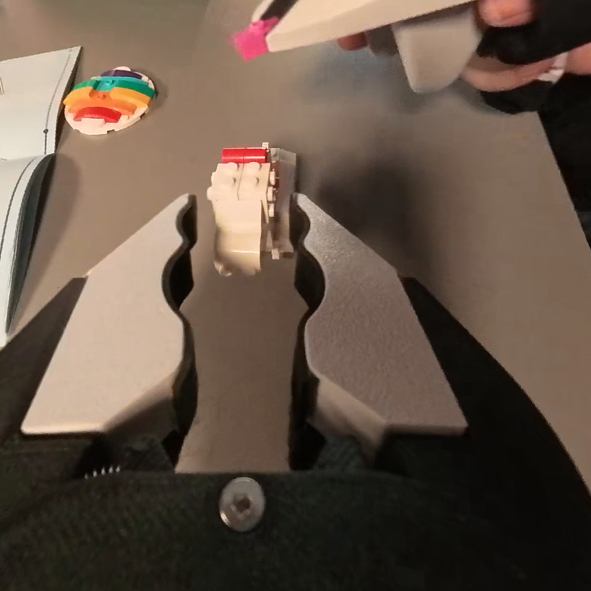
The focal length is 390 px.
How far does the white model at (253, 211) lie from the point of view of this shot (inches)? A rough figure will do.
5 in
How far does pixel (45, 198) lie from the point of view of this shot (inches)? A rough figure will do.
8 in
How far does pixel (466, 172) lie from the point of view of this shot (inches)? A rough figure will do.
8 in
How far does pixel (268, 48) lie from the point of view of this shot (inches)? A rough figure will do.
5 in
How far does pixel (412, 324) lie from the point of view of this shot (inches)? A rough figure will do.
3 in
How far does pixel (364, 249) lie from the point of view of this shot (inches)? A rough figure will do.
4 in
